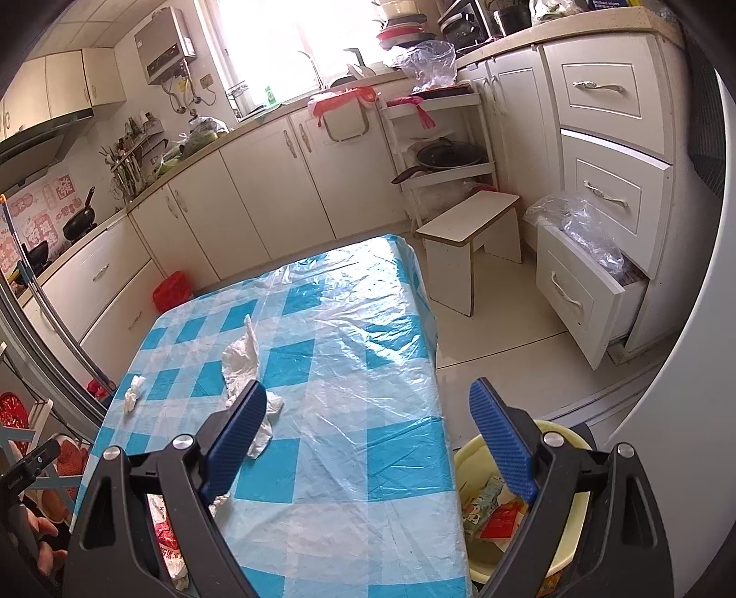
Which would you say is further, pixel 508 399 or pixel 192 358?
pixel 508 399

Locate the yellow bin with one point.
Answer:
(566, 548)

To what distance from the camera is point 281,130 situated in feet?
3.322

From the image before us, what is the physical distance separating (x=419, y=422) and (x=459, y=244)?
0.589 m

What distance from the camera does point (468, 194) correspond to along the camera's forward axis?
957 millimetres

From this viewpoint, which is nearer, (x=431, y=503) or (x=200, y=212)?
(x=431, y=503)

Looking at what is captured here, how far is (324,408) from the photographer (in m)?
0.218

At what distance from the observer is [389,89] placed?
0.896 metres

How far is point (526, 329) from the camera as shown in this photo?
719 millimetres

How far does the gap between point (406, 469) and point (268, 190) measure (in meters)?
1.316

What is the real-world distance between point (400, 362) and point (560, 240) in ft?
1.728

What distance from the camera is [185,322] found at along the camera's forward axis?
1.389 feet

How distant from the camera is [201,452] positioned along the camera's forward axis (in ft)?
0.212

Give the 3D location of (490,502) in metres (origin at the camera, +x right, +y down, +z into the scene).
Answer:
(0.193, 0.305, 0.340)

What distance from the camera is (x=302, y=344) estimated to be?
289 mm

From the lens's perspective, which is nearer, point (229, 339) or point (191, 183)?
point (229, 339)

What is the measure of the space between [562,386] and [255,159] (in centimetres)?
141.7

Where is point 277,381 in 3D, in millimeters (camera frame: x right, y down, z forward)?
(-89, 71, 260)
